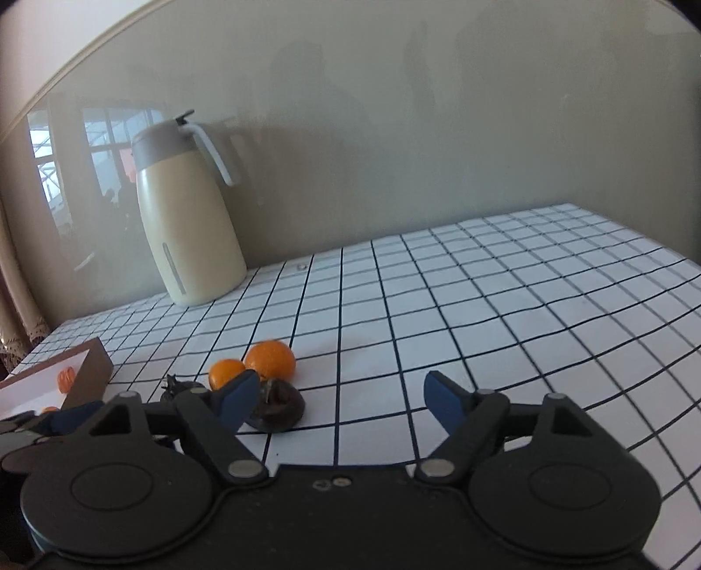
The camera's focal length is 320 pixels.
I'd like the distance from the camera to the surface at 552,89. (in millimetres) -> Around 397mm
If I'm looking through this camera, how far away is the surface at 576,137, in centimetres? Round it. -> Around 43cm
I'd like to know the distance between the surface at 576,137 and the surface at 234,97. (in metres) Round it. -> Around 0.60m
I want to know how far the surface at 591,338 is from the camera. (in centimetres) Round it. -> Around 20cm
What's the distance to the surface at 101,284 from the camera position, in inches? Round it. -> Around 22in
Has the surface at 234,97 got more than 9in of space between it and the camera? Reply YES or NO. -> YES
